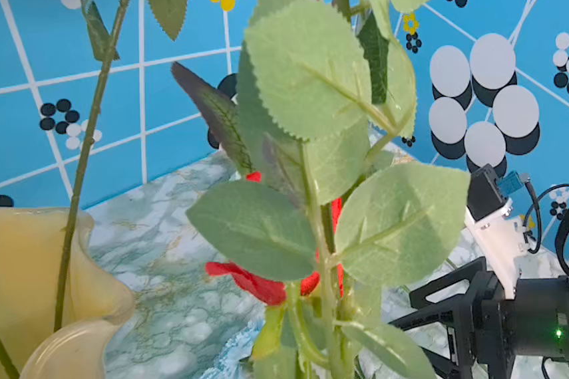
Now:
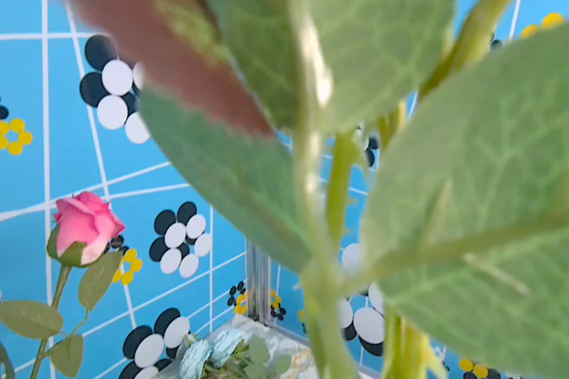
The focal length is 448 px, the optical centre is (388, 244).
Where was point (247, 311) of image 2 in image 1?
hidden
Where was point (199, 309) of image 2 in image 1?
hidden
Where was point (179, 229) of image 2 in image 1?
out of view
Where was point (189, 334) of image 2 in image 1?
hidden
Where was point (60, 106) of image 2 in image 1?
out of view
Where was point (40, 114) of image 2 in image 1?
out of view
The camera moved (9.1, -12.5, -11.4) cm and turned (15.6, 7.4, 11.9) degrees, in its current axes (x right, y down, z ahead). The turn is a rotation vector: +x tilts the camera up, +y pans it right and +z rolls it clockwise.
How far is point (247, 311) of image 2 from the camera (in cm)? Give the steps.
Match in image 1: hidden, so can't triangulate
Depth by eye ≈ 100.6 cm
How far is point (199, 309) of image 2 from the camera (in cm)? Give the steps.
Match in image 1: hidden, so can't triangulate
Depth by eye ≈ 87.3 cm
